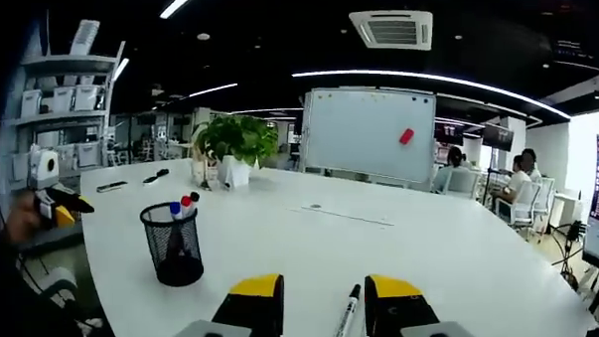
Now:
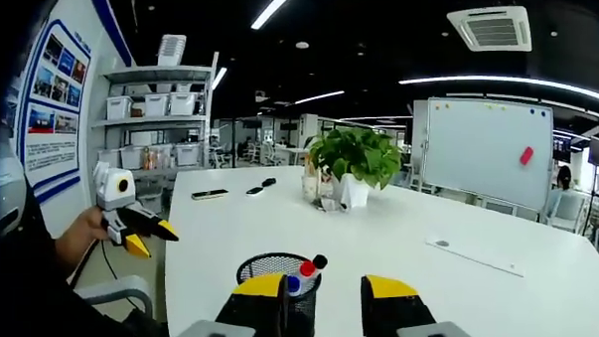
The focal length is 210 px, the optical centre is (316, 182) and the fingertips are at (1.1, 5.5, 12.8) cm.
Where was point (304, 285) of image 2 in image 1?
[183, 213]
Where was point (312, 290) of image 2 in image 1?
[190, 218]
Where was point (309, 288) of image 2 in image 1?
[187, 216]
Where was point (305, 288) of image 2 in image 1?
[184, 215]
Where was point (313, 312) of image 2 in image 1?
[196, 245]
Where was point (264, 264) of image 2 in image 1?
[155, 215]
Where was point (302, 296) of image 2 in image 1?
[183, 221]
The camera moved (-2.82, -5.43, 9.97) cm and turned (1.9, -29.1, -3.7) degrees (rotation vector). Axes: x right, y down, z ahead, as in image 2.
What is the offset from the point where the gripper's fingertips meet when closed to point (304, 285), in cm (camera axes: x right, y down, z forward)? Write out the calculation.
In image 1: (183, 213)
Lens distortion: too large to triangulate
Depth by eye ≈ 17.2 cm
Right of the camera ≈ -1.1 cm
Down from the camera ≈ 9.3 cm
Offset = (right, down, depth) - fingertips = (-1.1, 9.3, 17.2) - (1.1, 5.5, 12.8) = (-2.2, 3.8, 4.4) cm
Between the fingers? no
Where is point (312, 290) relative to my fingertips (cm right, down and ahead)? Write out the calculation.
In image 1: (190, 218)
Lens distortion: too large to triangulate
Depth by eye ≈ 17.7 cm
Right of the camera ≈ -0.4 cm
Down from the camera ≈ 10.1 cm
Offset = (right, down, depth) - fingertips = (-0.4, 10.1, 17.7) - (1.1, 5.5, 12.8) = (-1.5, 4.6, 4.9) cm
Between the fingers? no
